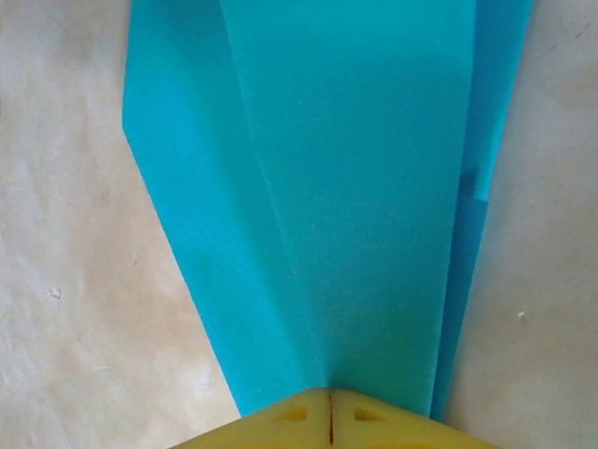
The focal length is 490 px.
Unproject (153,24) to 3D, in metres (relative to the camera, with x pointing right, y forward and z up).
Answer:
(-0.034, 0.118, 0.047)

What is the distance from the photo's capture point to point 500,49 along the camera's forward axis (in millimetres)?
67

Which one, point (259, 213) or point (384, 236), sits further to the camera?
point (259, 213)

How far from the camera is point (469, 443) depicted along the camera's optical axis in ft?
0.220

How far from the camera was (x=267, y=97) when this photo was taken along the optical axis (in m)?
0.084

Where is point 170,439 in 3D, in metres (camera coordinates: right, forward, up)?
(-0.034, 0.133, -0.058)

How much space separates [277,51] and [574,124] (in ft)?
0.154

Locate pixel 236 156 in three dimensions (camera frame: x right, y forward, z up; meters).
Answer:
(-0.013, 0.105, 0.014)

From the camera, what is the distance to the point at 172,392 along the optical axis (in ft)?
0.422

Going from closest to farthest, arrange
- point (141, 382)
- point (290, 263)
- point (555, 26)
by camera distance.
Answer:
point (555, 26) → point (290, 263) → point (141, 382)

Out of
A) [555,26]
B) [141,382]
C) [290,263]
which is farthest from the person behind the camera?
[141,382]

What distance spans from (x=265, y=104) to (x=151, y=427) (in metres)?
0.098

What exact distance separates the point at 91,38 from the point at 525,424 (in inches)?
5.45

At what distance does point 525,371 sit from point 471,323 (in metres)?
0.010

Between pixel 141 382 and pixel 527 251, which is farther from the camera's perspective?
pixel 141 382

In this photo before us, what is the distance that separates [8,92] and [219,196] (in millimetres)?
111

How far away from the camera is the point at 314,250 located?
0.087 metres

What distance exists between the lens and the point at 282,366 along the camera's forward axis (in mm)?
102

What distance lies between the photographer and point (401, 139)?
0.075m

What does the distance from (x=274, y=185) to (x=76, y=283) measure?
96mm

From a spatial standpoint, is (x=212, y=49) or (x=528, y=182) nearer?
(x=528, y=182)

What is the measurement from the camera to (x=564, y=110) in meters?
0.065

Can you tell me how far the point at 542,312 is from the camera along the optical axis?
0.069 meters
